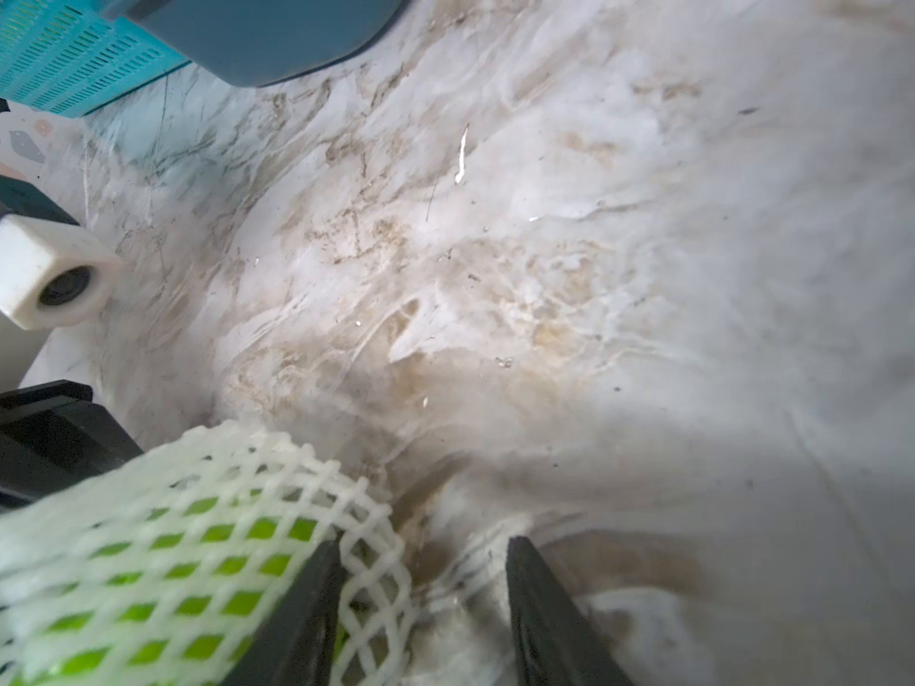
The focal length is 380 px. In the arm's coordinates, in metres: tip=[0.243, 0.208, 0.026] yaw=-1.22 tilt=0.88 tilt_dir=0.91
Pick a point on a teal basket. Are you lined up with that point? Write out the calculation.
Teal basket: pixel (38, 53)
Spot straight below the gripper: (454, 547)
Error right in the image ≈ -0.292 m
Error up in the image ≈ 0.274 m
Image right, in the arm's axes = (cos(yaw), sin(yaw)) = (cos(-1.22), sin(-1.22)) = (0.344, -0.939)
Image up, in the arm's axes = (-sin(yaw), cos(yaw)) = (0.939, 0.344)
Move = error right × image right + error up × image up = -0.292 × (0.344, -0.939) + 0.274 × (0.939, 0.344) = (0.157, 0.368) m
Target = tip + move = (0.243, 0.208) + (0.157, 0.368) = (0.400, 0.576) m
Length of the move = √(0.157² + 0.368²) = 0.400 m
Lined up (within 0.02 m)? 0.400 ≥ 0.02, so no
